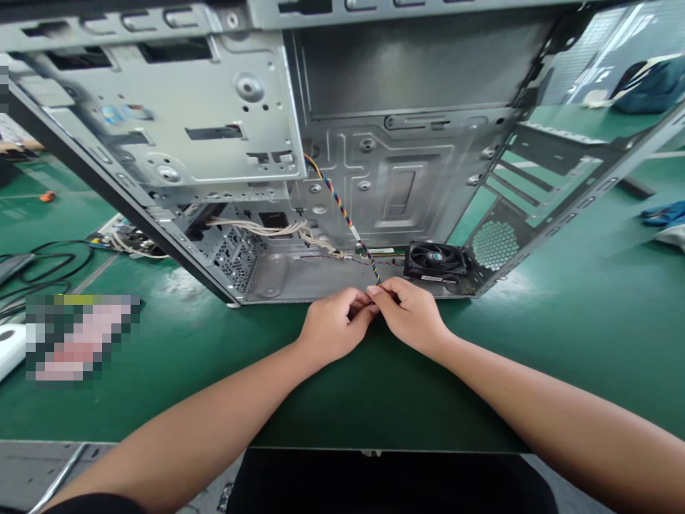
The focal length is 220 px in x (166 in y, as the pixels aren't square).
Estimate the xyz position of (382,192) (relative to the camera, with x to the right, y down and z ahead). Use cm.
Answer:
(6.0, -12.8, 34.9)

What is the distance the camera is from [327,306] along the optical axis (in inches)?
10.50

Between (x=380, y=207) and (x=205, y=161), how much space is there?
0.892 ft

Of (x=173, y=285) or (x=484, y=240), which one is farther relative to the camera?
(x=173, y=285)

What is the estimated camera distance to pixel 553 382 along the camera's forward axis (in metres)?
0.23

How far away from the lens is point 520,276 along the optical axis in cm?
41.5

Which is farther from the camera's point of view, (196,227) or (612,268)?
(612,268)

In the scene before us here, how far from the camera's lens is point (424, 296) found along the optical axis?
0.27 m

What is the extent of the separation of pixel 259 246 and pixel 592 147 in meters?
0.45

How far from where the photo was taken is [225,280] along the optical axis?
0.29m

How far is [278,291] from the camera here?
15.17 inches

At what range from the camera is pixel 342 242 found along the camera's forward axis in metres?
0.45

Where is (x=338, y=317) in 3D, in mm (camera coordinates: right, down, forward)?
(-6, 95, 262)

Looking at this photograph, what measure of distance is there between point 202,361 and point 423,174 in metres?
0.47

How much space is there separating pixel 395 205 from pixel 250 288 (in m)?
0.31

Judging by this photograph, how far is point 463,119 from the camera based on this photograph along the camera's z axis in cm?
27.0

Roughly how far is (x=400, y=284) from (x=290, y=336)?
0.615 feet

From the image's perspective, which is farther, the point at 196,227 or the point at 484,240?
the point at 484,240

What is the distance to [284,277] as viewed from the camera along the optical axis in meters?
0.41

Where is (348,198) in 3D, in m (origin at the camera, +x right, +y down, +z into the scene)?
(0.009, -0.120, 0.352)

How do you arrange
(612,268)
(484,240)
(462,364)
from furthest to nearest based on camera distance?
1. (612,268)
2. (484,240)
3. (462,364)

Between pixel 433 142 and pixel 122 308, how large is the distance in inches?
23.11

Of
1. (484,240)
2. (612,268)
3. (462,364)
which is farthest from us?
(612,268)
